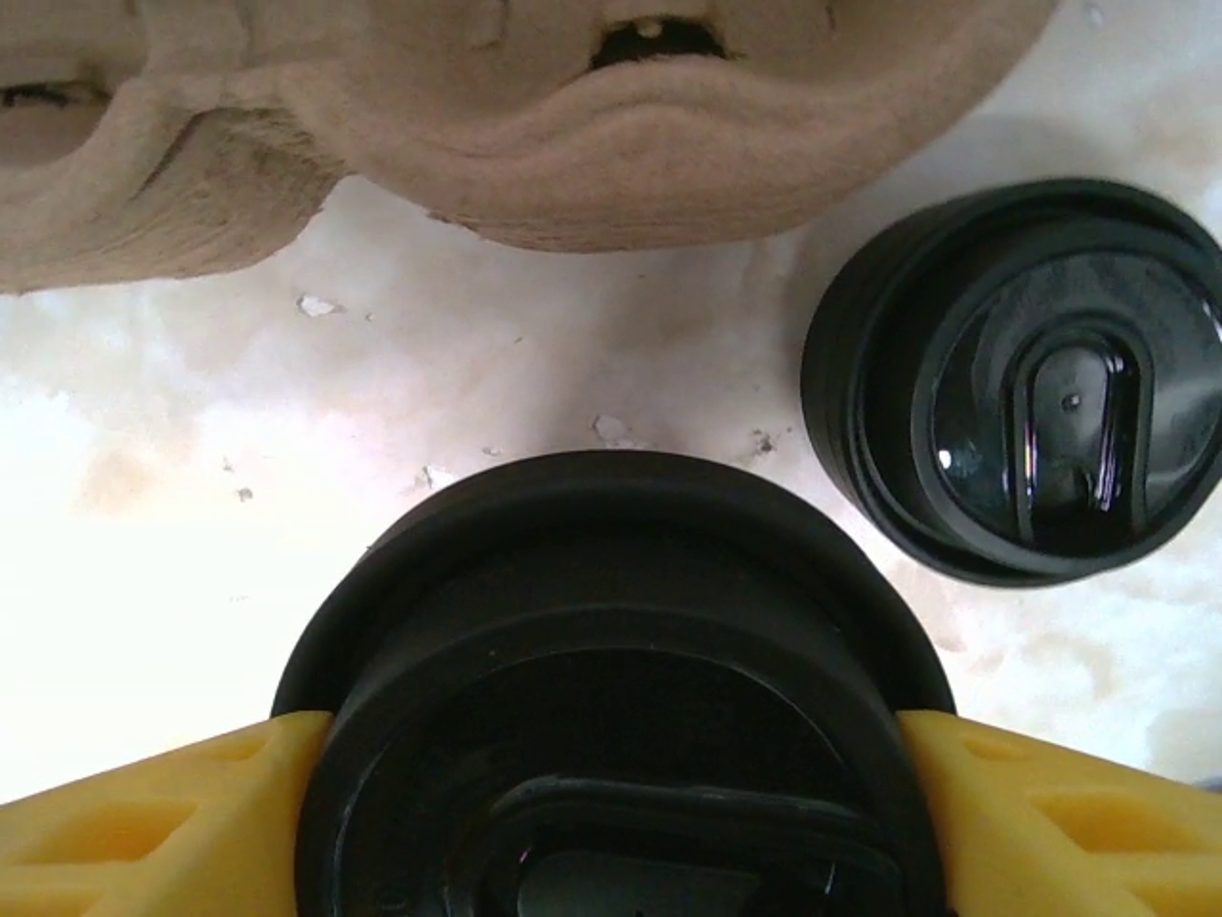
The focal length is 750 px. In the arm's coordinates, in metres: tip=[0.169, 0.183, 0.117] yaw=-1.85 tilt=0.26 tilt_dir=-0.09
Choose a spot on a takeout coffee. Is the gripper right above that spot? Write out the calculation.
Takeout coffee: pixel (611, 593)
Where the gripper would land: (616, 750)
Gap right in the picture ≈ 0.000 m
Gap up in the picture ≈ 0.026 m
Picture right, in the arm's axes = (cos(yaw), sin(yaw)) = (cos(-1.85), sin(-1.85)) = (-0.276, -0.961)
Picture up, in the arm's axes = (-sin(yaw), cos(yaw)) = (0.961, -0.276)
Move = gap right × picture right + gap up × picture up = 0.000 × (-0.276, -0.961) + 0.026 × (0.961, -0.276) = (0.025, -0.007) m
Goal = tip + move = (0.169, 0.183) + (0.025, -0.007) = (0.194, 0.176) m
Length of the move = √(0.025² + (-0.007)²) = 0.026 m
Lined up (within 0.02 m)? 0.026 ≥ 0.02, so no
